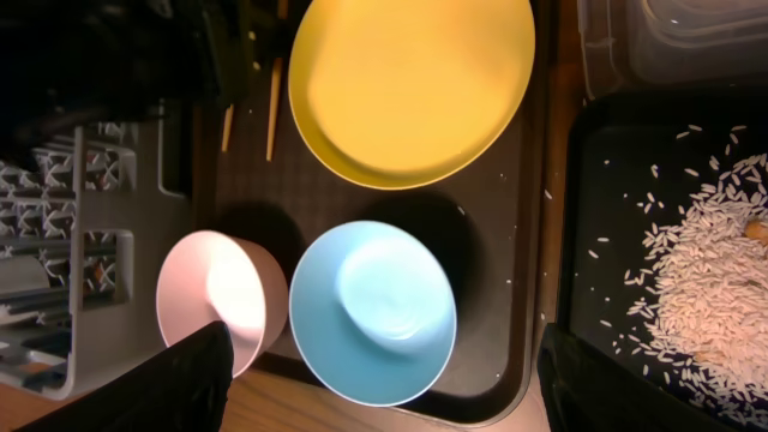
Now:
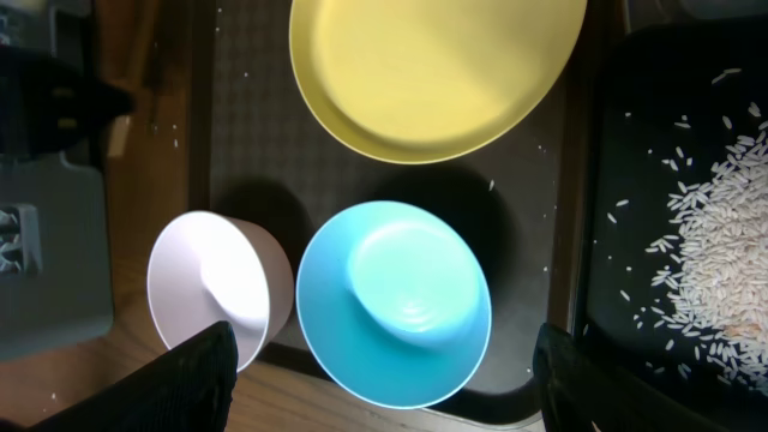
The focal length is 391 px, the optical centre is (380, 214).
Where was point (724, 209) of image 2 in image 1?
[692, 248]
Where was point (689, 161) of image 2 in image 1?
[660, 204]
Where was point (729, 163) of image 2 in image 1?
[694, 208]
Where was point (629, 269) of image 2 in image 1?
[608, 299]
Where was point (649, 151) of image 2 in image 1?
[625, 195]
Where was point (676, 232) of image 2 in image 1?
[650, 267]
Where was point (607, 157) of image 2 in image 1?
[590, 199]
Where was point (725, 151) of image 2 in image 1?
[690, 198]
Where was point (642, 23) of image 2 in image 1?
[618, 85]
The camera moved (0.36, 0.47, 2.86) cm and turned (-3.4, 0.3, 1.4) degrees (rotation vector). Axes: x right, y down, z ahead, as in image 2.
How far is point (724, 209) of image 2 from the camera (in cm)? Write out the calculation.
Same point in image 1: (692, 248)
Lens distortion: small
Without the rotation = (692, 248) rotated by (3.4, -0.3, -1.4) degrees = (688, 217)
Parallax in x = 688 - 724 = -36 px
Pixels from centre = 688 - 380 = 308 px
Depth = (focal length * move right - pixels from centre * move ahead) / parallax = (391 * 0.36 - 308 * 2.86) / (-36) = (140.76 - 880.88) / (-36) = -740.12 / (-36) = 20.6 cm
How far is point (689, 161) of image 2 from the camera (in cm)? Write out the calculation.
Same point in image 1: (660, 204)
Lens distortion: small
Without the rotation = (660, 204) rotated by (3.4, -0.3, -1.4) degrees = (657, 174)
Parallax in x = 657 - 689 = -32 px
Pixels from centre = 657 - 380 = 277 px
Depth = (focal length * move right - pixels from centre * move ahead) / parallax = (391 * 0.36 - 277 * 2.86) / (-32) = (140.76 - 792.22) / (-32) = -651.46 / (-32) = 20.4 cm
